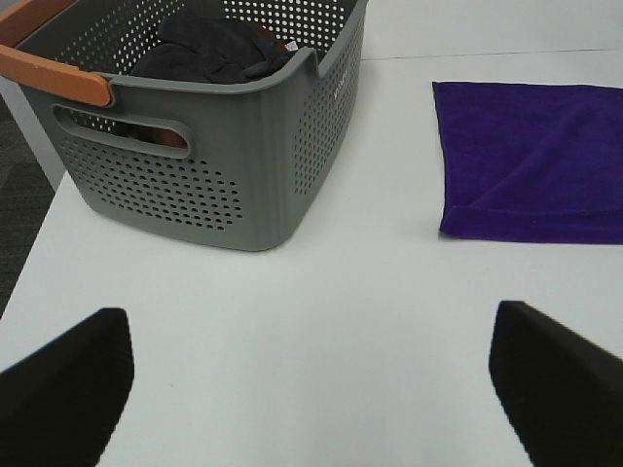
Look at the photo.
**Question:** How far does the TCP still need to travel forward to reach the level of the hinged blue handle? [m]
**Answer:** I don't see any hinged blue handle in this image.

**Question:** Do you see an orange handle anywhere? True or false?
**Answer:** true

